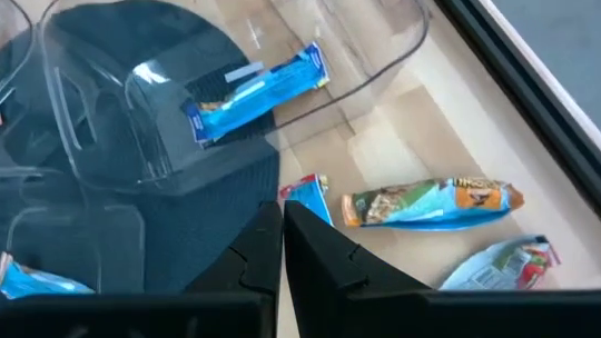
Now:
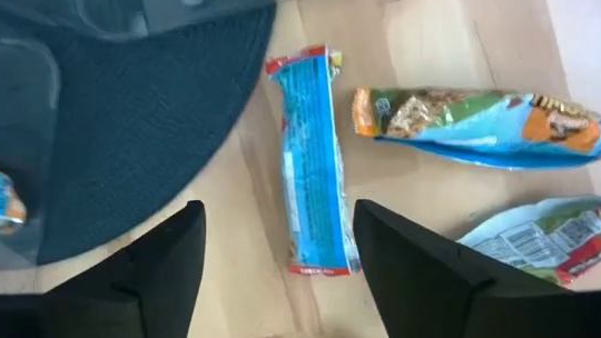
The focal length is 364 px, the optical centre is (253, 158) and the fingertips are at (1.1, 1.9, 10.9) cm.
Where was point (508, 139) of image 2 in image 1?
[449, 209]
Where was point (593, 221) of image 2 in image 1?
[521, 254]
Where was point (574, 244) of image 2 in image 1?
[517, 273]
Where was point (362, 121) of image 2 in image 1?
[349, 217]
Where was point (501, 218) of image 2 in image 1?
[466, 265]
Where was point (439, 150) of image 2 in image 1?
[405, 226]
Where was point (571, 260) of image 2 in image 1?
[517, 286]
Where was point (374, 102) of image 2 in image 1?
[355, 203]
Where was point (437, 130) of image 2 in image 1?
[399, 213]
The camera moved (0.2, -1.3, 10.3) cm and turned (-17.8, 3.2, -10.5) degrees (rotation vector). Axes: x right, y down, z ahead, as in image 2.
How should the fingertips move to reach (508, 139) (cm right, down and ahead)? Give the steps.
In image 1: (449, 209)
Lens distortion: small
Corrected for the turn = (449, 209) rotated by (17.8, -3.2, 10.5) degrees = (420, 128)
Disparity in x = 420 - 508 = -88 px
Pixels from centre = 420 - 253 = 167 px
Depth = (focal length * move right - pixels from centre * move ahead) / disparity = (364 * 0.2 - 167 * 10.3) / (-88) = (72.8 - 1720.1) / (-88) = -1647.3 / (-88) = 18.7 cm
Right of the camera ≈ 13.3 cm
Down from the camera ≈ -1.0 cm
From the fingertips = (right, down, depth) - fingertips = (13.3, -1.0, 18.7) - (1.1, 1.9, 10.9) = (12.2, -2.9, 7.8) cm
Would closing now pinch that exact spot? no
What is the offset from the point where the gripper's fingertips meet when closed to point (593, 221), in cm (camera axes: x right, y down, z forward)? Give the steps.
In image 1: (521, 254)
Lens distortion: small
Corrected for the turn = (521, 254) rotated by (17.8, -3.2, 10.5) degrees = (469, 179)
Disparity in x = 469 - 593 = -124 px
Pixels from centre = 469 - 253 = 216 px
Depth = (focal length * move right - pixels from centre * move ahead) / disparity = (364 * 0.2 - 216 * 10.3) / (-124) = (72.8 - 2224.8) / (-124) = -2152 / (-124) = 17.4 cm
Right of the camera ≈ 16.6 cm
Down from the camera ≈ 3.1 cm
From the fingertips = (right, down, depth) - fingertips = (16.6, 3.1, 17.4) - (1.1, 1.9, 10.9) = (15.5, 1.2, 6.5) cm
Would closing now pinch that exact spot? no
